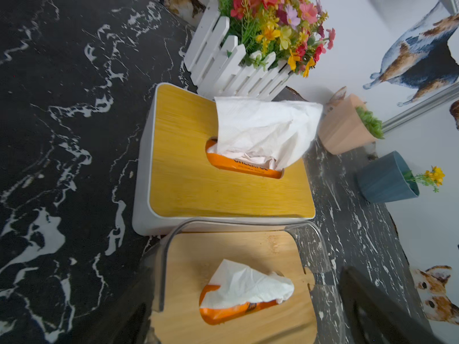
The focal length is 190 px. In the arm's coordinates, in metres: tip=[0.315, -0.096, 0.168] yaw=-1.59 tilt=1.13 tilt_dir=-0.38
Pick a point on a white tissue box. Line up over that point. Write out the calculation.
White tissue box: at (189, 191)
Going straight down, the gripper lands at: (184, 282)
Error right in the image ≈ -0.015 m (as if seen from straight overhead; perspective puts the point's pixel right of the landing spot)
Error up in the image ≈ 0.063 m
Image right, in the arm's axes = (cos(yaw), sin(yaw)) = (cos(-1.59), sin(-1.59)) = (-0.019, -1.000)
Image up, in the arm's axes = (-sin(yaw), cos(yaw)) = (1.000, -0.019)
Move = error right × image right + error up × image up = -0.015 × (-0.019, -1.000) + 0.063 × (1.000, -0.019) = (0.063, 0.014) m
New position = tip + move = (0.315, -0.096) + (0.063, 0.014) = (0.378, -0.082) m
Distance to move = √(0.063² + 0.014²) = 0.065 m
Already lined up (within 0.02 m)? 0.065 ≥ 0.02, so no
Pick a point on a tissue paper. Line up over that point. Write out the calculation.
Tissue paper: at (249, 283)
Going straight down, the gripper lands at: (184, 282)
Error right in the image ≈ 0.043 m
Error up in the image ≈ 0.000 m
Image right, in the arm's axes = (cos(yaw), sin(yaw)) = (cos(-1.59), sin(-1.59)) = (-0.019, -1.000)
Image up, in the arm's axes = (-sin(yaw), cos(yaw)) = (1.000, -0.019)
Move = error right × image right + error up × image up = 0.043 × (-0.019, -1.000) + 0.000 × (1.000, -0.019) = (-0.001, -0.043) m
New position = tip + move = (0.315, -0.096) + (-0.001, -0.043) = (0.314, -0.139) m
Distance to move = √((-0.001)² + (-0.043)²) = 0.043 m
Already lined up (within 0.02 m)? 0.043 ≥ 0.02, so no
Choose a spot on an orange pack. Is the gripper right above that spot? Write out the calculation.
Orange pack: at (228, 312)
Going straight down, the gripper lands at: (184, 282)
Error right in the image ≈ 0.034 m
Error up in the image ≈ -0.019 m
Image right, in the arm's axes = (cos(yaw), sin(yaw)) = (cos(-1.59), sin(-1.59)) = (-0.019, -1.000)
Image up, in the arm's axes = (-sin(yaw), cos(yaw)) = (1.000, -0.019)
Move = error right × image right + error up × image up = 0.034 × (-0.019, -1.000) + (-0.019) × (1.000, -0.019) = (-0.020, -0.034) m
New position = tip + move = (0.315, -0.096) + (-0.020, -0.034) = (0.295, -0.130) m
Distance to move = √((-0.020)² + (-0.034)²) = 0.039 m
Lined up (within 0.02 m)? 0.039 ≥ 0.02, so no
